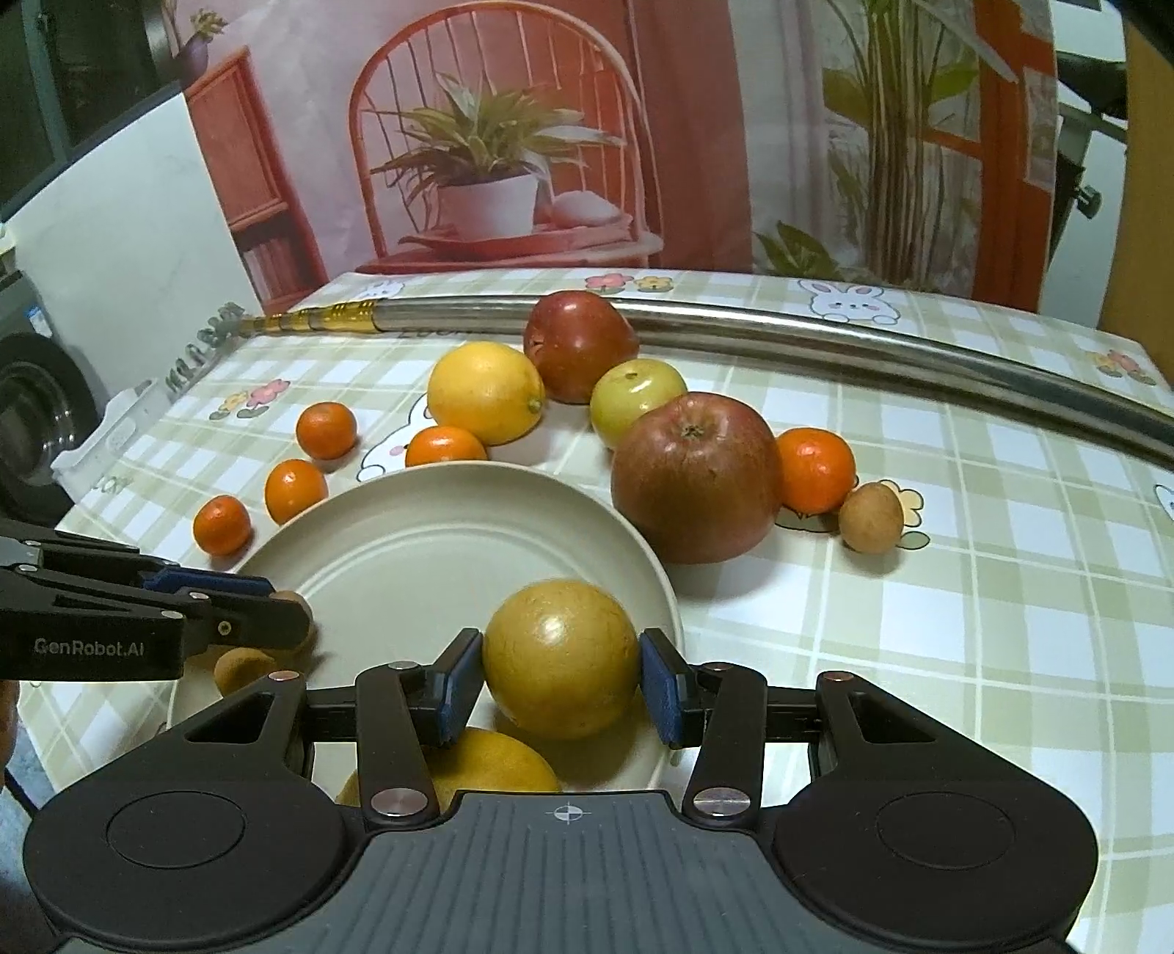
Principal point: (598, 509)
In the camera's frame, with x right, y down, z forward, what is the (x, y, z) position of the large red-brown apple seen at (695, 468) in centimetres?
[4.4, -1.5, 18.2]

